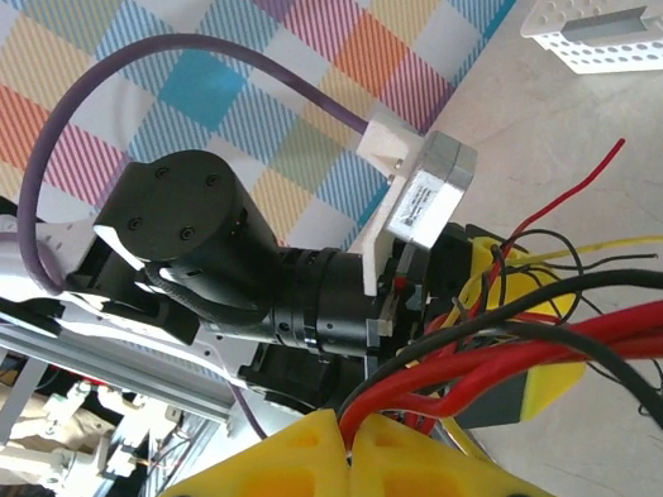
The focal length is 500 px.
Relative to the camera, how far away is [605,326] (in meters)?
0.07

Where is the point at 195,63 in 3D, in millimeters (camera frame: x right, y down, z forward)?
(-181, -247, 668)

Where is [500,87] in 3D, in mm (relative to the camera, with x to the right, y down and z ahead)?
(213, -203, 624)

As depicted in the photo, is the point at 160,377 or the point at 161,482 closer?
the point at 160,377

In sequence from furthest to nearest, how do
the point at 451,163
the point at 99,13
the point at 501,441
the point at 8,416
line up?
1. the point at 8,416
2. the point at 99,13
3. the point at 501,441
4. the point at 451,163

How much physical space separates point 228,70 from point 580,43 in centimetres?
43.9

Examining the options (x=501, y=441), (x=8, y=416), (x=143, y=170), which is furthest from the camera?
(x=8, y=416)

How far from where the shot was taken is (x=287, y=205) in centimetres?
76.9

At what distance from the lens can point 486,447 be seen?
15.41 inches

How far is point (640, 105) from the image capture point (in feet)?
1.40

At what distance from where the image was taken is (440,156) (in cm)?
20.8

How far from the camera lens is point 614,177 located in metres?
0.41

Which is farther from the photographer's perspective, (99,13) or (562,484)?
(99,13)

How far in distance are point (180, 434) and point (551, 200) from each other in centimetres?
82.7

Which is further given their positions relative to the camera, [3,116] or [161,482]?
[161,482]

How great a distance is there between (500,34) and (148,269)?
64.8cm

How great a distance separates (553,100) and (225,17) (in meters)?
0.43

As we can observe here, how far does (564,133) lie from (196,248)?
421 mm

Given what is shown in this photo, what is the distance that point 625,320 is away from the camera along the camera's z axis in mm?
68

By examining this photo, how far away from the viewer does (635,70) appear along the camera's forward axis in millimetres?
448

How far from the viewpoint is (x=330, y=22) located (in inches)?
27.47

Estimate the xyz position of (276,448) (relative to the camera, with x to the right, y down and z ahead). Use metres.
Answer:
(-0.009, 0.031, 0.077)

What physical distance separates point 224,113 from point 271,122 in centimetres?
6.7
